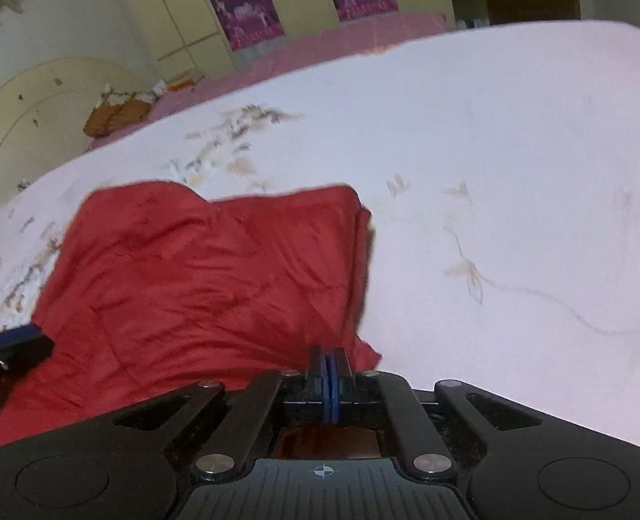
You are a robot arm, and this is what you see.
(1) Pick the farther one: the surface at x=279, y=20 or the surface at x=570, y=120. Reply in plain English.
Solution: It would be the surface at x=279, y=20.
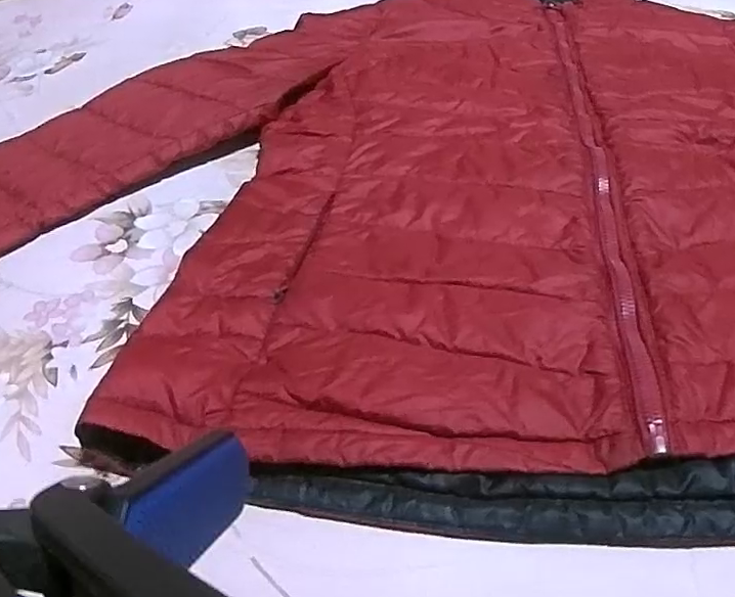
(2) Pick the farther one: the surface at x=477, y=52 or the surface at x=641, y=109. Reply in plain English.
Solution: It would be the surface at x=477, y=52.
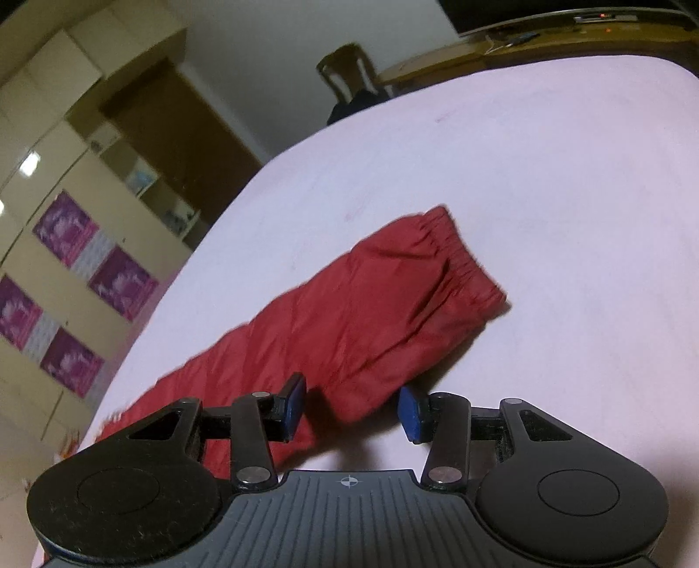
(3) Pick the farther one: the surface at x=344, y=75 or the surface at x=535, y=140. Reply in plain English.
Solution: It would be the surface at x=344, y=75.
